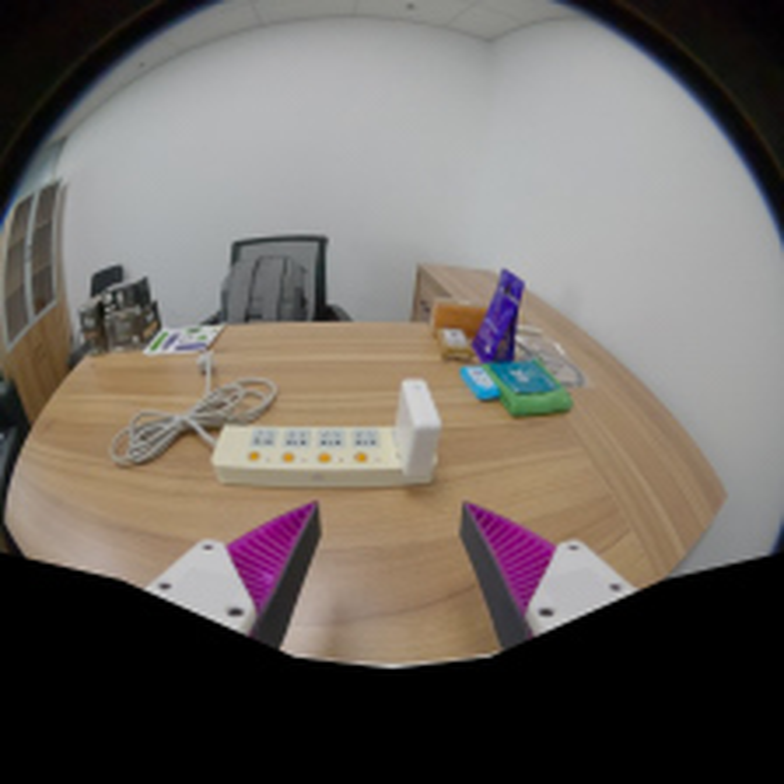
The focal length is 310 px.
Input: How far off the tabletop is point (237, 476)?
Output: 17mm
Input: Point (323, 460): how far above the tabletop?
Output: 32mm
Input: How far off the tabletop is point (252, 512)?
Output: 0mm
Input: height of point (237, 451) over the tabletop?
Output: 32mm
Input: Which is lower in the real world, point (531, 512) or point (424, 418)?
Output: Point (531, 512)
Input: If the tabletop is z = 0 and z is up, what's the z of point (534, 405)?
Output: 18mm
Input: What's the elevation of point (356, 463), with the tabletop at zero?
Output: 32mm
